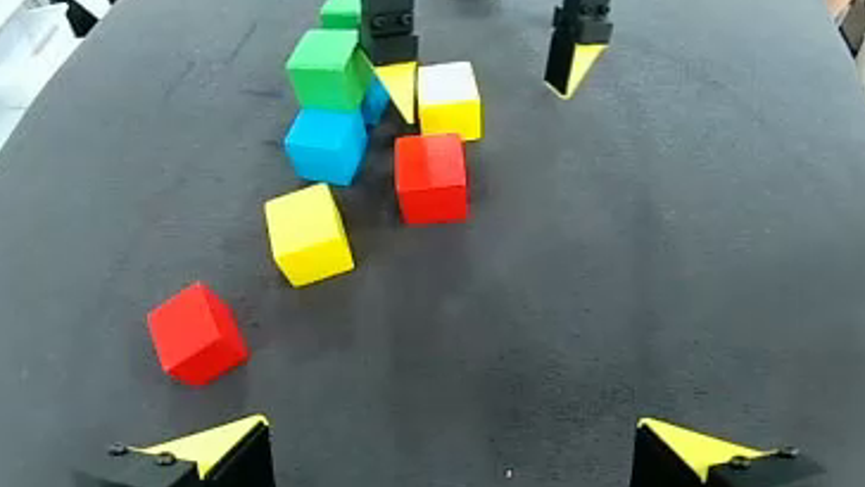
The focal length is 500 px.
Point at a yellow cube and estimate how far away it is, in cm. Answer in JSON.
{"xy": [310, 243], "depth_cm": 20.4}
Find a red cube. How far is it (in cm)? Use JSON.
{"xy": [198, 340], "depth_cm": 18.5}
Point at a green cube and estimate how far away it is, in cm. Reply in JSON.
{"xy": [329, 72], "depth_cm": 21.5}
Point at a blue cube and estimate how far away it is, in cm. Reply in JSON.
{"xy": [324, 143], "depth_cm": 22.8}
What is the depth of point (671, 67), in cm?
28.6
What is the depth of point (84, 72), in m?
0.330
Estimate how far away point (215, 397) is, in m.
0.201
